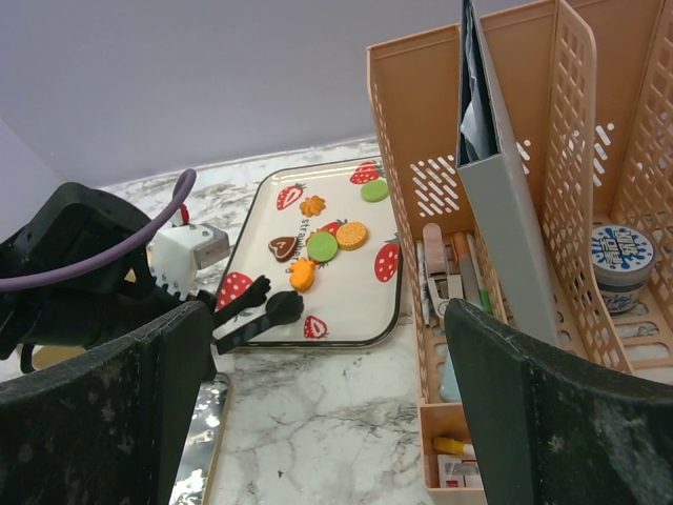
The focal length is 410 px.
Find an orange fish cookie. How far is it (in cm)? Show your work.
Pixel: (351, 236)
Edges: (335, 236), (367, 236)
Size in the image = 367 − 335 = 32 px
True size ≈ 4.6 cm
Distance = focal length × true size / size in the image = 410 × 4.6 / 32 = 58.9 cm
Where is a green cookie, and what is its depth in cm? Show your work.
Pixel: (323, 246)
Edges: (311, 258), (332, 237)
Size in the image = √((332 − 311)² + (258 − 237)²) = 30 px
True size ≈ 4.4 cm
Distance = focal length × true size / size in the image = 410 × 4.4 / 30 = 60.1 cm
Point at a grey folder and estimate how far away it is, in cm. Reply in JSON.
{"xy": [489, 162], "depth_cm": 17.7}
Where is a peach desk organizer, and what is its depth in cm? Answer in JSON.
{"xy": [585, 65], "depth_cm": 29.9}
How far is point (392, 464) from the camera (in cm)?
39.4
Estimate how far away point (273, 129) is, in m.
0.797
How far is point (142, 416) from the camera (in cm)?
10.0
